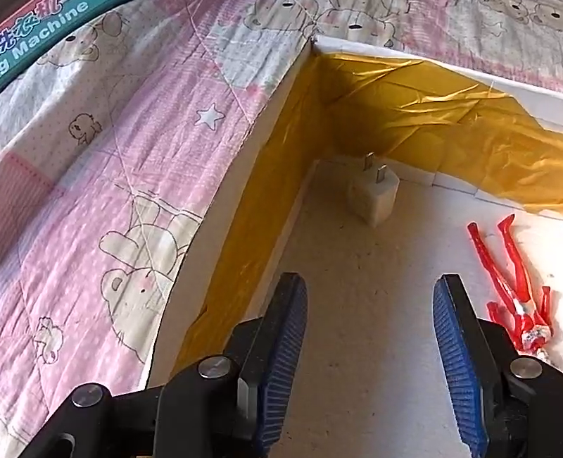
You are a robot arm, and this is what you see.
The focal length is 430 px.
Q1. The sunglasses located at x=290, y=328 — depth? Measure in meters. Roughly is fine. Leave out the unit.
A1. can't see any sunglasses

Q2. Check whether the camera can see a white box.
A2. yes

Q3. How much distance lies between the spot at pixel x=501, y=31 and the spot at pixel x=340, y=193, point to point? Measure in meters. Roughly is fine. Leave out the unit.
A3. 0.28

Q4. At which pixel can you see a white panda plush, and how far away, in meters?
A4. not in frame

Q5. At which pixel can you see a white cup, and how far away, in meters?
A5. white cup not found

